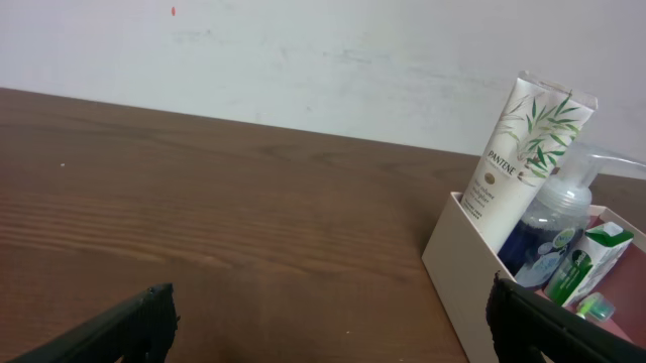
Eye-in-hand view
| TCP lateral offset to the tube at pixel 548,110 | 164 millimetres to the right |
| fingertip plane to the tube | 167 millimetres |
| Up or down in image to aim the jaws at the tube | Up |
| the bottle at pixel 555,220 distance (gripper tips) | 286 millimetres |
